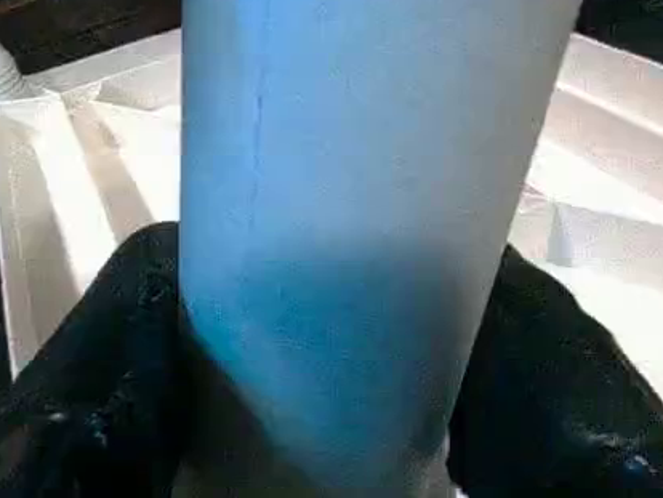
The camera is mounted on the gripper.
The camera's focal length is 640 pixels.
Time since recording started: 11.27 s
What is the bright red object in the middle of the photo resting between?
The object in the middle isn't red but bluish-grey, and it sits between two dark gripper fingers.
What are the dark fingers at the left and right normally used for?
Gripping and holding objects
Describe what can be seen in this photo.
A large, smooth bluish-grey object fills the middle of the view, with a dark gripper finger on each side and a shadow on its lower part. Behind it are pale, brightly lit surfaces with edges or folds, and there are dark areas in the top corners.
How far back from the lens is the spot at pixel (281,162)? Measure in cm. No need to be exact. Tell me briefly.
6 centimeters or so.
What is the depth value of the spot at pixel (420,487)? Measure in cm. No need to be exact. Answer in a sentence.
The camera is 9 centimeters from the spot at pixel (420,487).
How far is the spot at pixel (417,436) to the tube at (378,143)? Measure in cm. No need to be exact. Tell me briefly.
About 4 centimeters.
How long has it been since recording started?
11.27 s
